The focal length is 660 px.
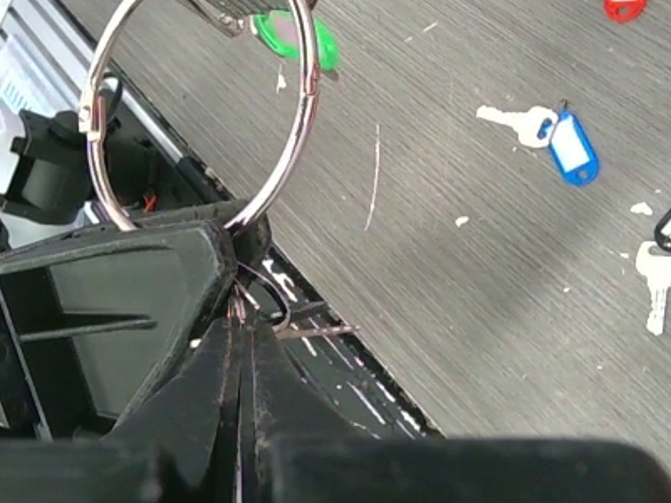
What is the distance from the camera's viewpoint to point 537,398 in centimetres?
43.1

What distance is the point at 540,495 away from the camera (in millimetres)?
34

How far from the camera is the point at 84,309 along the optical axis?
18.4 cm

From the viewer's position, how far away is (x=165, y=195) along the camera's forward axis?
0.585m

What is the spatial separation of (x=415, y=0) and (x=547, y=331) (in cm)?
24.4

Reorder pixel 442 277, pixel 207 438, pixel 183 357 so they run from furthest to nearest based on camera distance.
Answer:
pixel 442 277 → pixel 183 357 → pixel 207 438

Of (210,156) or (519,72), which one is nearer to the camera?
(519,72)

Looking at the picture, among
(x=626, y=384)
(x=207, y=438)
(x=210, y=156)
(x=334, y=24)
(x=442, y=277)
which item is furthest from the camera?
(x=210, y=156)

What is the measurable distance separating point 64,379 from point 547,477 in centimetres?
18.4

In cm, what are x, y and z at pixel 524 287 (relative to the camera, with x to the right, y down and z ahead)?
(11.8, 2.3, 43.6)

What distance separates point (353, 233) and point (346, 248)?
12mm

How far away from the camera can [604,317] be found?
41.3cm

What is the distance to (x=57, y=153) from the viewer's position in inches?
18.69

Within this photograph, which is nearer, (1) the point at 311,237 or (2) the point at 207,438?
(2) the point at 207,438

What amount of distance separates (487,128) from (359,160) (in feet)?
0.312

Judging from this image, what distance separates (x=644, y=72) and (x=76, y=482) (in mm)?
435

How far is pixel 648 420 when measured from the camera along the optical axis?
401mm

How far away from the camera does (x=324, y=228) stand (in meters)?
0.511

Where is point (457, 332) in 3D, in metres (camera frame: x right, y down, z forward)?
(0.080, 0.055, 0.458)

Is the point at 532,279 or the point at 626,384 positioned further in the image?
the point at 532,279

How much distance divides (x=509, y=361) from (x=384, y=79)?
0.705 feet

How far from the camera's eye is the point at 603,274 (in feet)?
1.357

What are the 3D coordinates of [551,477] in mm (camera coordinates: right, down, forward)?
(11, 11, 35)
